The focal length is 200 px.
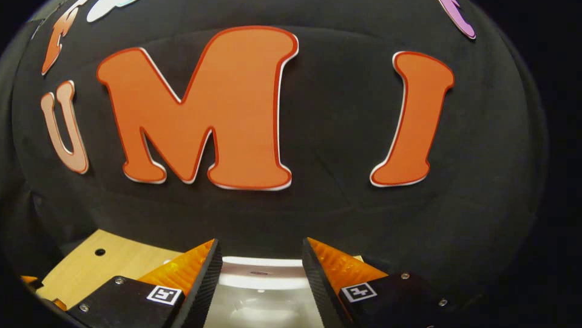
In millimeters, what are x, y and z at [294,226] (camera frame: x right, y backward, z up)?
(10, -411, -155)

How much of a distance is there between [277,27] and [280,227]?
0.425 metres

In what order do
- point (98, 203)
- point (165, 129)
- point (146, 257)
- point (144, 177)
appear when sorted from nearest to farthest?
1. point (165, 129)
2. point (144, 177)
3. point (98, 203)
4. point (146, 257)

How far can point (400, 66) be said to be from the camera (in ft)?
0.792

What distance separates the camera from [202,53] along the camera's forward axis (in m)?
0.212

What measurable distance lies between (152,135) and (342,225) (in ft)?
1.466

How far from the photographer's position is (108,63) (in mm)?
180

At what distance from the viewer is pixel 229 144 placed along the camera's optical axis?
0.943 ft

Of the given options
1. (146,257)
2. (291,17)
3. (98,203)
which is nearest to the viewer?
(291,17)

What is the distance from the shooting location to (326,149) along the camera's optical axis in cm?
31.2

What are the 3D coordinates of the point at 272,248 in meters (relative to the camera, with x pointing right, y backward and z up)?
(-0.039, -0.462, -0.250)

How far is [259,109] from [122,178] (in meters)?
0.363

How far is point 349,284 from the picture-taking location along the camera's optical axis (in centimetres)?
8.2

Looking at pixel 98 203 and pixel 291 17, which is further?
pixel 98 203

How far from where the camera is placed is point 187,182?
32.3 cm

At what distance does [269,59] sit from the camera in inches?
8.93

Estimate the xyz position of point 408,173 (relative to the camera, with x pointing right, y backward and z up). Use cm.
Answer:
(24.9, -35.3, -2.3)

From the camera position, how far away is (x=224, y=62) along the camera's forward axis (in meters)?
0.221

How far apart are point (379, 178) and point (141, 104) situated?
1.488 feet

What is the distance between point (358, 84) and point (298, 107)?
0.103m

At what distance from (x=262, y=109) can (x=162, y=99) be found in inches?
6.27

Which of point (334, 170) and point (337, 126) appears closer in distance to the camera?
point (337, 126)

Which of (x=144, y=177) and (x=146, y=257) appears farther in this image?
(x=146, y=257)
